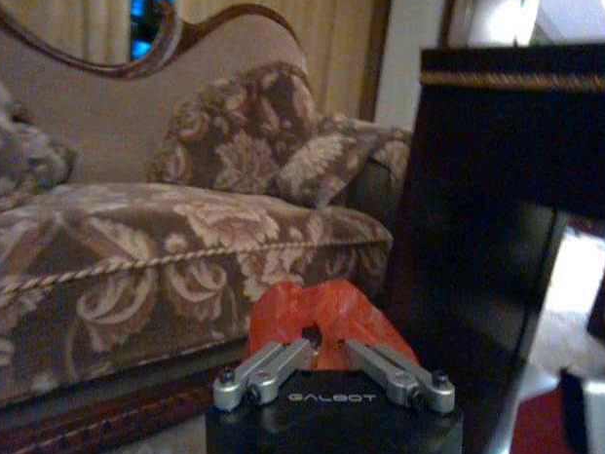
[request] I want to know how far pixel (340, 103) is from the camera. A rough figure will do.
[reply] 296cm
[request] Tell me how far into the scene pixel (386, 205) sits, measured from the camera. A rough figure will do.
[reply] 122cm
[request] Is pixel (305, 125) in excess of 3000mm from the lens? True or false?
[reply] false
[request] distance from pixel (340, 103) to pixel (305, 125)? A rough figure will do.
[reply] 145cm
